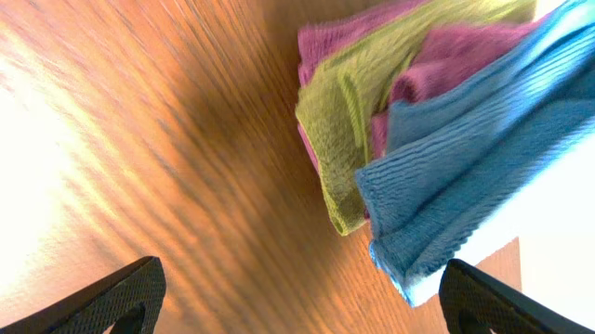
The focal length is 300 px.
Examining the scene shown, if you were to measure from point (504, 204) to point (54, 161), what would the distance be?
196mm

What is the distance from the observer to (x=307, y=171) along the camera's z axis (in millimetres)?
217

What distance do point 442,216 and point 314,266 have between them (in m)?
0.152

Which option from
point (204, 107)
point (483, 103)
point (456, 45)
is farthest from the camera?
point (204, 107)

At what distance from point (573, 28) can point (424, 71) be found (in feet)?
0.187

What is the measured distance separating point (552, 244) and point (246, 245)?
41.6 cm

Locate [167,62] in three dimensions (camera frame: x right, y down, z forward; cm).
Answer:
(-6.8, -5.4, 15.5)

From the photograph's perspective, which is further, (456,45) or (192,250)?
(192,250)

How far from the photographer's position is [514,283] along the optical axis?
476 millimetres

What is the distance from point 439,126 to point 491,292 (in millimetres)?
72

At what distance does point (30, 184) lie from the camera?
0.141 m

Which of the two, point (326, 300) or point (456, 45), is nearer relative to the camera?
point (456, 45)

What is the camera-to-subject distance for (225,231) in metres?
0.198

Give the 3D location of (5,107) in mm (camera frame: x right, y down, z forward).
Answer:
(-127, -26, 129)

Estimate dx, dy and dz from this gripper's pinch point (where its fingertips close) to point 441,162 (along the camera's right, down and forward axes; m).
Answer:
(0.057, -0.035, 0.024)

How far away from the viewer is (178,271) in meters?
0.190

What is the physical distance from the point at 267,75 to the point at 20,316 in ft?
0.604

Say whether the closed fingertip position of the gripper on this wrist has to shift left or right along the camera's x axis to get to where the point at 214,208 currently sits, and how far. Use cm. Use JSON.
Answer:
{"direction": "left", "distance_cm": 5.3}

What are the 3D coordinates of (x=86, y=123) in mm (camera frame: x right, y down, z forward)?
(-103, -21, 145)

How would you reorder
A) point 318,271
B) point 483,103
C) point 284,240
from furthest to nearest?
point 318,271
point 284,240
point 483,103

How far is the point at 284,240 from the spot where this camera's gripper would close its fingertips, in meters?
0.132

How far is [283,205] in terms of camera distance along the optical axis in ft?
0.706

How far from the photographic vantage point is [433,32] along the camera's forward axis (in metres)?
0.156

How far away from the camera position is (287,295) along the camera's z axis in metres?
0.242

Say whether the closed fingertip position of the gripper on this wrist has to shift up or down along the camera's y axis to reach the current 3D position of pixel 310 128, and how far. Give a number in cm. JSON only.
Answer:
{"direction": "up", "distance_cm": 5.5}

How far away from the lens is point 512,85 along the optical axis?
122mm

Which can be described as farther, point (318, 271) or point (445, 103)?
point (318, 271)
